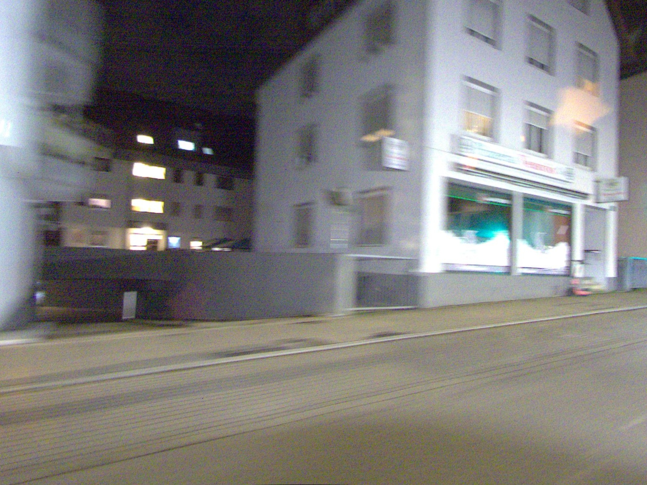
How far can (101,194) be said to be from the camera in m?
30.1

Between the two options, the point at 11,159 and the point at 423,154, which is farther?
the point at 423,154

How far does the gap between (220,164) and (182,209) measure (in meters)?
5.21

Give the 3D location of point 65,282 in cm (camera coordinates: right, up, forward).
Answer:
(-1764, -265, 2639)

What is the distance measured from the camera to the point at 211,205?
35.2m

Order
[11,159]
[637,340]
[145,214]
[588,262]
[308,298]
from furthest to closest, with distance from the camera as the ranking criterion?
1. [145,214]
2. [588,262]
3. [308,298]
4. [637,340]
5. [11,159]

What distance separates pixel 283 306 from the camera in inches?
450

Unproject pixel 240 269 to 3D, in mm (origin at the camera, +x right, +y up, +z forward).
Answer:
(-3050, -946, 14444)

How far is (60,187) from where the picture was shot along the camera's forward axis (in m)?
9.61

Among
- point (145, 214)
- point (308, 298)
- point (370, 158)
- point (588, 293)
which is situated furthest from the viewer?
point (145, 214)

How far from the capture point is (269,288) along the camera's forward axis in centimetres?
1228

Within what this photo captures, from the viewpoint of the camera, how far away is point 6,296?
8.91 metres

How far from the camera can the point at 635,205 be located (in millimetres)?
20371

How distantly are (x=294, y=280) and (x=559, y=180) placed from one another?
10216 mm

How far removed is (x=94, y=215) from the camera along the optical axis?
1173 inches

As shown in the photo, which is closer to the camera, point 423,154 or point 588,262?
point 423,154

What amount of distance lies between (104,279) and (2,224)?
20338 mm

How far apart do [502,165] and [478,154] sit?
1377 millimetres

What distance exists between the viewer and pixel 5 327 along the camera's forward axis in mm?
8846

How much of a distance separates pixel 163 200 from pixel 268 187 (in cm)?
1718

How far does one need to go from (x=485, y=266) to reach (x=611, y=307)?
3503 millimetres

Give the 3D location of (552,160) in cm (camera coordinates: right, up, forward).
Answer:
(779, 270, 1399)
